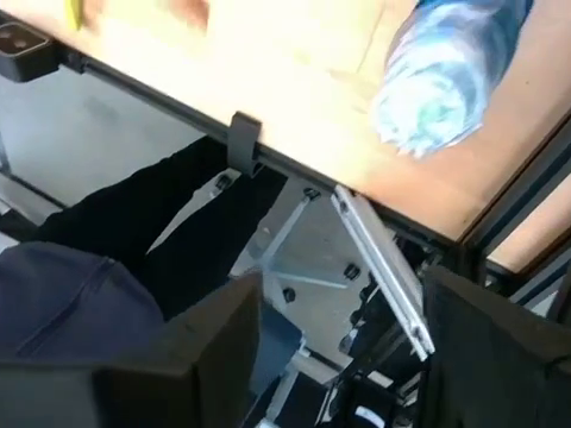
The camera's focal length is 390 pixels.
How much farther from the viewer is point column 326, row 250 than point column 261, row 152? 1156 millimeters
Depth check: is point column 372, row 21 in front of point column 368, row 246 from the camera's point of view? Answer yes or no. yes
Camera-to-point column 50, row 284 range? 588 millimeters
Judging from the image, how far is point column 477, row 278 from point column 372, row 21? 192 millimeters
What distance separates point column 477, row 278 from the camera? 274 millimeters
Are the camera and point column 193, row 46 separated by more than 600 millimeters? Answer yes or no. no
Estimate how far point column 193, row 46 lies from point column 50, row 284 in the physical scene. 460 millimeters
